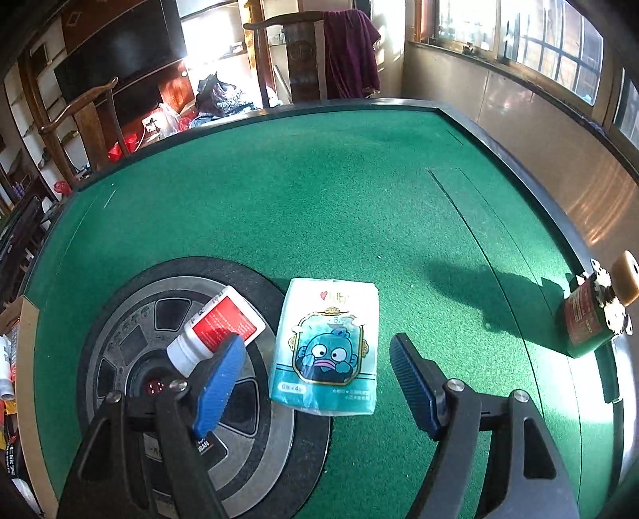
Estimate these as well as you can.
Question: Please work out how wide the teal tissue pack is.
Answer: 0.055 meters.

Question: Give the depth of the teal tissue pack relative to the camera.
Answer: 0.123 meters.

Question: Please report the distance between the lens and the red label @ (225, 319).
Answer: 0.125 meters.

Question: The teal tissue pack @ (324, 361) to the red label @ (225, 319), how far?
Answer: 0.058 meters.

